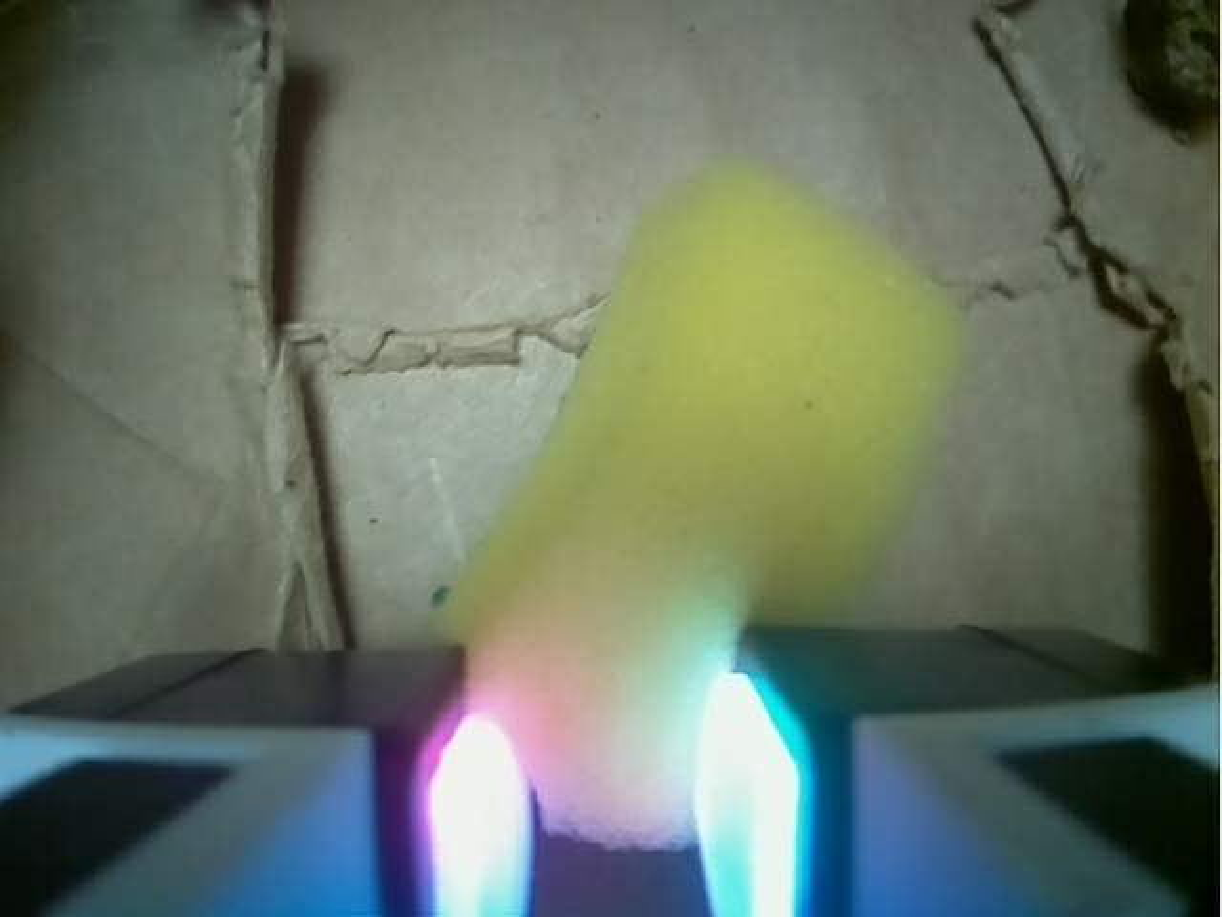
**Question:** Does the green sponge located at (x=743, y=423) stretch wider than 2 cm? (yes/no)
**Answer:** Yes

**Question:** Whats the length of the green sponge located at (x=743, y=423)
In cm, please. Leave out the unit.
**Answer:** 8.1

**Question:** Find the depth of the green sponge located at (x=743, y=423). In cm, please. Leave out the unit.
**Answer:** 7.6

